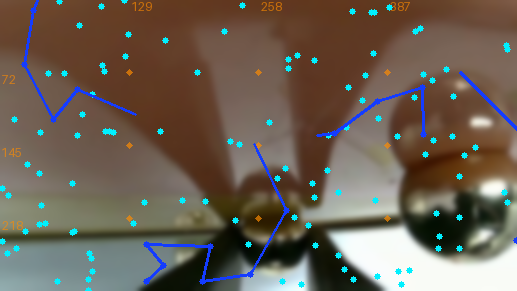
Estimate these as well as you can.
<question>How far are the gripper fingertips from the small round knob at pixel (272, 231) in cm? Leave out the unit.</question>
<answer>1.3</answer>
